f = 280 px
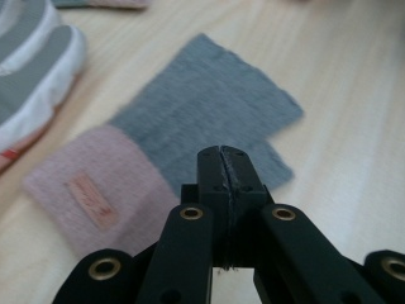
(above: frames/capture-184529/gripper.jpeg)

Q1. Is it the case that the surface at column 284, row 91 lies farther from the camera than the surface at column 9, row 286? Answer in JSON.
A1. {"result": true}

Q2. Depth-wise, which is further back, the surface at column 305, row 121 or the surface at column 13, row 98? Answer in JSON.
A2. {"result": "surface at column 305, row 121"}

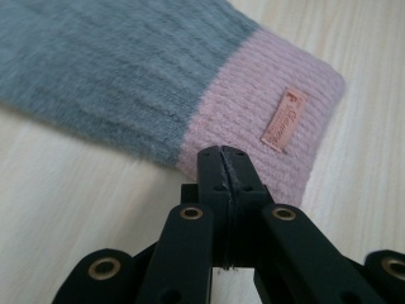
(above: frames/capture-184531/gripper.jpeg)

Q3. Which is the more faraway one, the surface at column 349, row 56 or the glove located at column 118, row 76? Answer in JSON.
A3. {"result": "surface at column 349, row 56"}

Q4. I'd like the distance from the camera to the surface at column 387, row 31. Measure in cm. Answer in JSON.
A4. {"result_cm": 17.3}

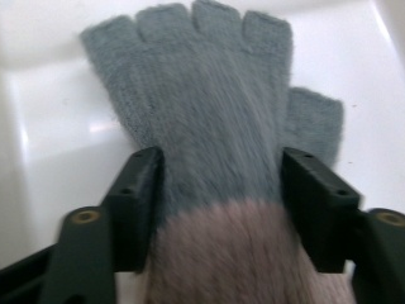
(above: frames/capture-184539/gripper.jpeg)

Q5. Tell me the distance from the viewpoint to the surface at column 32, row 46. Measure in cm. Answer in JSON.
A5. {"result_cm": 14.2}

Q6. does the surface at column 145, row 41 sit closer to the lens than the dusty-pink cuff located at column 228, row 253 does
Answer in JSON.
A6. {"result": false}

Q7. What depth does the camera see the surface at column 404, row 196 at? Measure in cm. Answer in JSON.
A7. {"result_cm": 14.5}

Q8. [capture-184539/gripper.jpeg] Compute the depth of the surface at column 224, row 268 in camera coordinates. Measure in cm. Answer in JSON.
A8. {"result_cm": 7.9}

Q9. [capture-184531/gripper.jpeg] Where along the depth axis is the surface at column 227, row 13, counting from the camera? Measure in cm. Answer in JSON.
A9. {"result_cm": 15.3}

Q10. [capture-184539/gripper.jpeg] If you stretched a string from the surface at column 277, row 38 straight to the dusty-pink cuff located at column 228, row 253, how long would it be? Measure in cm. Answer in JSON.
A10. {"result_cm": 9.0}

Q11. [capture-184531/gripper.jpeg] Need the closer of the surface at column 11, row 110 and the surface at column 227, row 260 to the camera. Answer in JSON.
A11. {"result": "surface at column 227, row 260"}

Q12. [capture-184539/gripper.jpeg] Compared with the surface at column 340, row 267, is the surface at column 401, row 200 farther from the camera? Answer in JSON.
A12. {"result": true}

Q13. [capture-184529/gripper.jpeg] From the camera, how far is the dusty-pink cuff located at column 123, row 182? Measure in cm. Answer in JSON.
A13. {"result_cm": 15.2}

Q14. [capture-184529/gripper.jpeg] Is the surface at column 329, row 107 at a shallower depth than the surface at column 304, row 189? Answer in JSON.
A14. {"result": false}

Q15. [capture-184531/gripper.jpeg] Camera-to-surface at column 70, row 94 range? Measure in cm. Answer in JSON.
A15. {"result_cm": 11.8}

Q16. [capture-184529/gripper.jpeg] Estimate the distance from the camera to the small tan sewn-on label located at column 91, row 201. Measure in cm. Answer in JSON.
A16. {"result_cm": 14.6}

